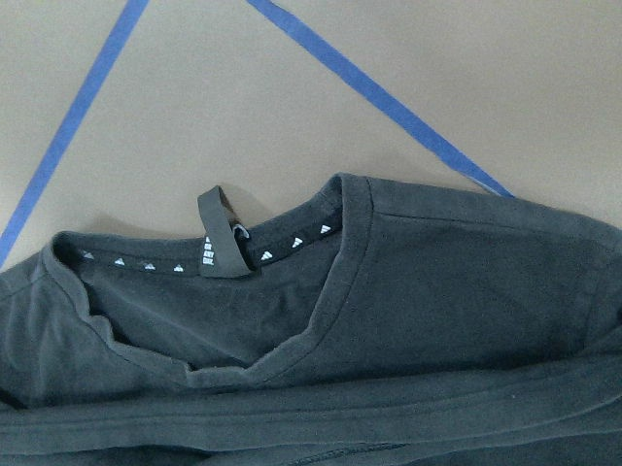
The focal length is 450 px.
Prompt: depth from camera for the spot at (84, 341)
[cm] Tell me briefly.
Response: About 29.8 centimeters from the camera.

Prompt: does the spot at (478, 73) exceed 40 centimeters in distance from the camera
Reply YES or NO.
Response: NO.

Prompt: Which of the spot at (578, 127) and the spot at (98, 185) is the camera farther from? Answer in a sentence.
Response: That would be the spot at (98, 185).

Prompt: What is the depth separation between the spot at (443, 80) and the spot at (122, 344), the farther of the two? [cm] Tell me briefly.
Response: Close to 5.5 centimeters.

Prompt: Distance of the spot at (294, 364) from the lens? [cm] Answer in a sentence.
Response: It's roughly 26.9 centimeters from the lens.

